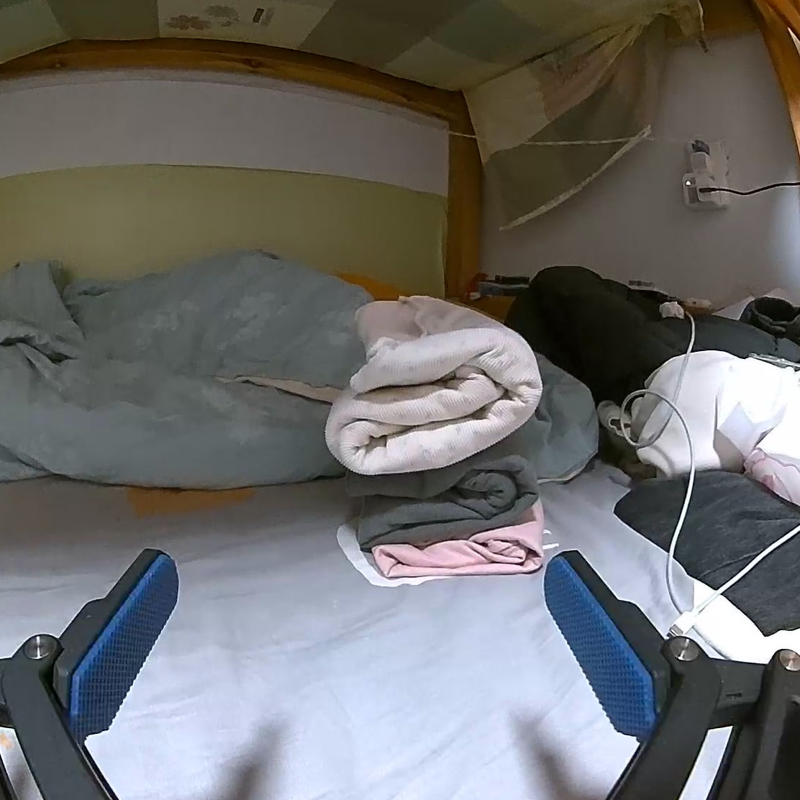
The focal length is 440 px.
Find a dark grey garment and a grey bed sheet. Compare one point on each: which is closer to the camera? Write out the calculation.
Dark grey garment: pixel (464, 499), depth ≈ 30.8 cm
Grey bed sheet: pixel (312, 720), depth ≈ 16.5 cm
Comparison: 16.5 < 30.8
Answer: grey bed sheet
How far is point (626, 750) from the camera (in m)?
0.129
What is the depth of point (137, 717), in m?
0.151
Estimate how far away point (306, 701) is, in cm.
17.7
